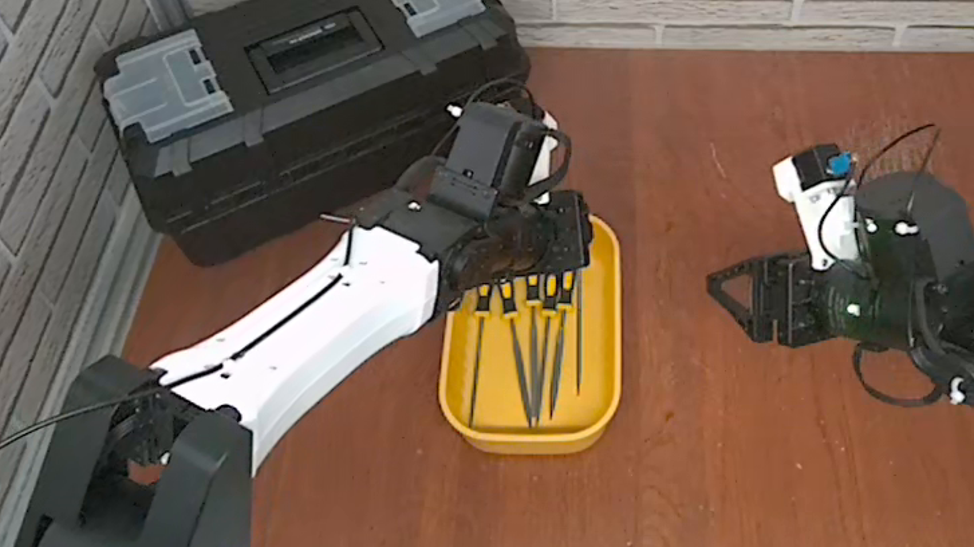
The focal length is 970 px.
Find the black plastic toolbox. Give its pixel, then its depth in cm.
(233, 122), 93.3 cm
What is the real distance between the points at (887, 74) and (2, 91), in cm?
96.8
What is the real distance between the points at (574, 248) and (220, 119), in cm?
39.0
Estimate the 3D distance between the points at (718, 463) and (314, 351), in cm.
49.5
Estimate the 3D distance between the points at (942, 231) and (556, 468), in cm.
45.9
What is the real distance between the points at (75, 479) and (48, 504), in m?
0.02
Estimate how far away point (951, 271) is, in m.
0.62
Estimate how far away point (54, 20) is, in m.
0.97
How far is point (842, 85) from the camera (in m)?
1.21
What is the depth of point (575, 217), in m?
0.79
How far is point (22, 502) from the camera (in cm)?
92.2
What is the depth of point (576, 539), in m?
0.86
